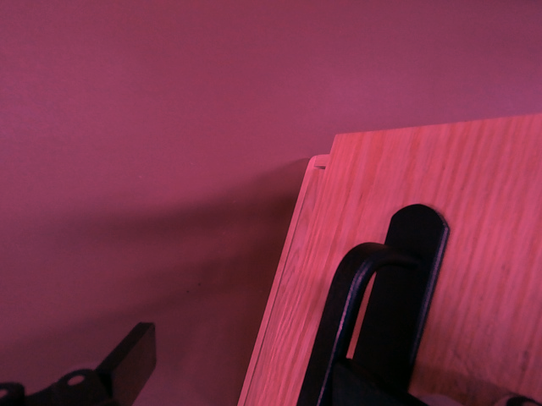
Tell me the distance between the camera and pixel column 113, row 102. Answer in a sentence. The distance between the lens and pixel column 113, row 102 is 29.8 cm.
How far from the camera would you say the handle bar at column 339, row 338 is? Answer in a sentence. The estimated depth of the handle bar at column 339, row 338 from the camera is 13.3 cm.
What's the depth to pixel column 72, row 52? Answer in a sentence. The distance from the camera to pixel column 72, row 52 is 27.9 cm.
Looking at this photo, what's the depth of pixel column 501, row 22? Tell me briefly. The depth at pixel column 501, row 22 is 51.9 cm.
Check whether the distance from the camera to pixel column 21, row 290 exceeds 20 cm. yes
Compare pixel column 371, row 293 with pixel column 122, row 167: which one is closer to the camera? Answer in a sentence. Weighing pixel column 371, row 293 against pixel column 122, row 167 for camera distance, the nearer is pixel column 371, row 293.
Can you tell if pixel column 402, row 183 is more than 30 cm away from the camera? no
